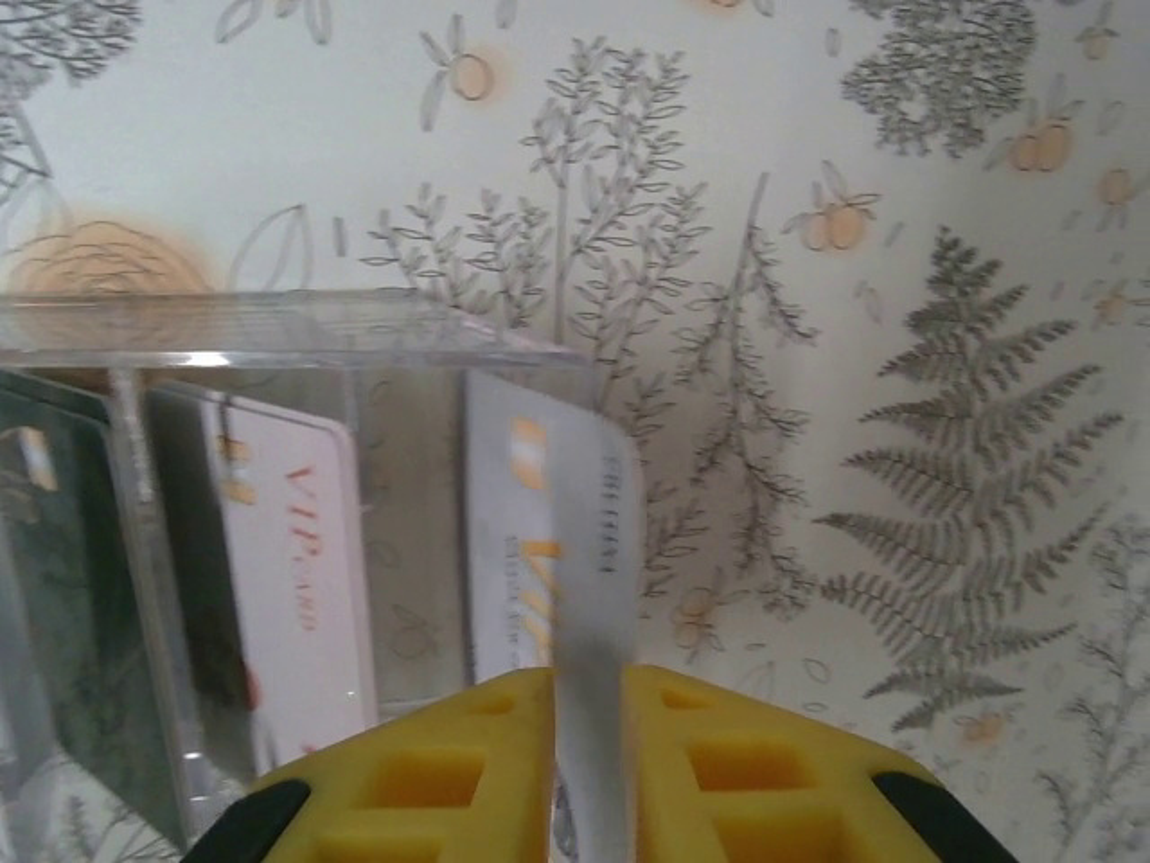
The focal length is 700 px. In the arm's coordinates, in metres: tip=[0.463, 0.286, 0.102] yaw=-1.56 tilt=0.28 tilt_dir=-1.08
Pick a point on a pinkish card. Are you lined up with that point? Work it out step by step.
Pinkish card: at (288, 560)
Spot straight below the gripper: (571, 656)
Error right in the picture ≈ -0.042 m
Error up in the picture ≈ 0.006 m
Picture right, in the arm's axes = (cos(yaw), sin(yaw)) = (cos(-1.56), sin(-1.56)) = (0.011, -1.000)
Picture up, in the arm's axes = (-sin(yaw), cos(yaw)) = (1.000, 0.011)
Move = error right × picture right + error up × picture up = -0.042 × (0.011, -1.000) + 0.006 × (1.000, 0.011) = (0.006, 0.042) m
Goal = tip + move = (0.463, 0.286) + (0.006, 0.042) = (0.469, 0.328) m
Length of the move = √(0.006² + 0.042²) = 0.042 m
Lined up (within 0.02 m)? 0.042 ≥ 0.02, so no
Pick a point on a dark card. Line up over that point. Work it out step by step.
Dark card: at (56, 594)
Spot straight below the gripper: (571, 656)
Error right in the picture ≈ -0.088 m
Error up in the picture ≈ -0.006 m (measured in the arm's xy plane; from this camera angle, the point appears above the landing spot)
Picture right, in the arm's axes = (cos(yaw), sin(yaw)) = (cos(-1.56), sin(-1.56)) = (0.011, -1.000)
Picture up, in the arm's axes = (-sin(yaw), cos(yaw)) = (1.000, 0.011)
Move = error right × picture right + error up × picture up = -0.088 × (0.011, -1.000) + (-0.006) × (1.000, 0.011) = (-0.007, 0.088) m
Goal = tip + move = (0.463, 0.286) + (-0.007, 0.088) = (0.456, 0.374) m
Length of the move = √((-0.007)² + 0.088²) = 0.088 m
Lined up before moving (within 0.02 m)? 0.088 ≥ 0.02, so no
